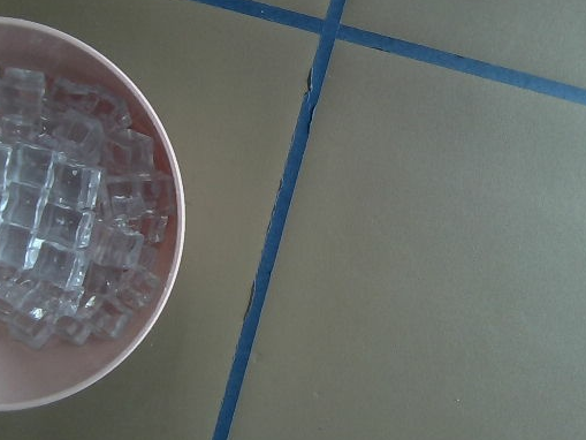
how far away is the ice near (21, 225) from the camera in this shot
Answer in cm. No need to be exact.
about 31cm
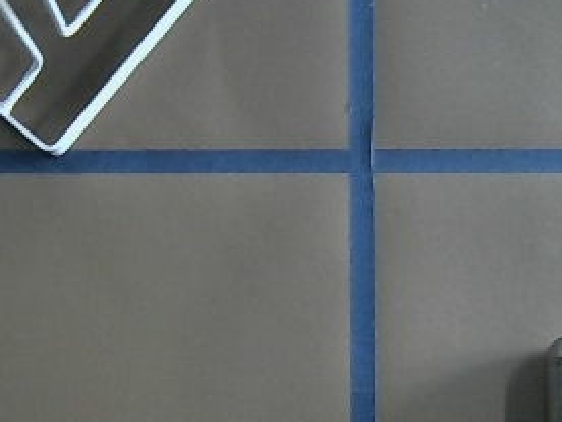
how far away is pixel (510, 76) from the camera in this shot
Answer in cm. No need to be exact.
about 40cm
